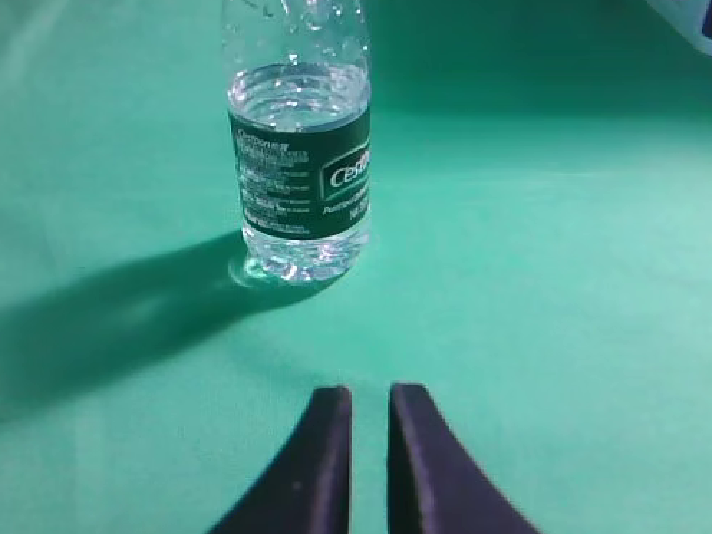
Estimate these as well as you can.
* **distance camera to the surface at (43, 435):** 268 millimeters
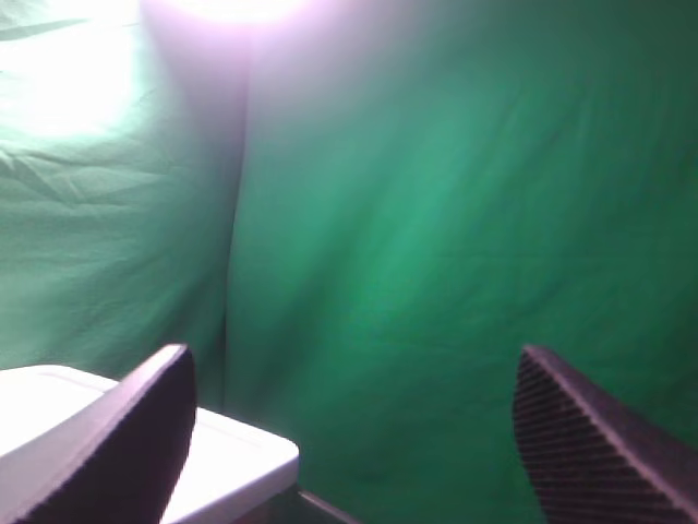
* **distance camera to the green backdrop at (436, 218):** 435 millimeters
